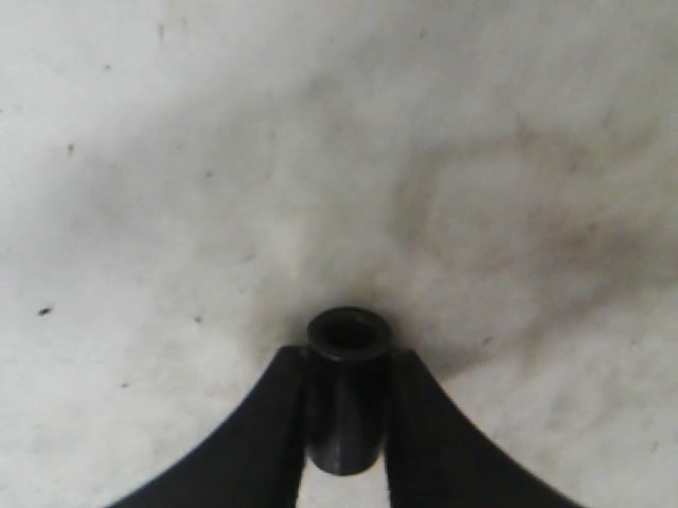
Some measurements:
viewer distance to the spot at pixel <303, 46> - 0.099 metres
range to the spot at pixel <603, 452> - 0.143 metres
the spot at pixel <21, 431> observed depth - 0.137 metres
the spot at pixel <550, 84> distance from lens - 0.103 metres
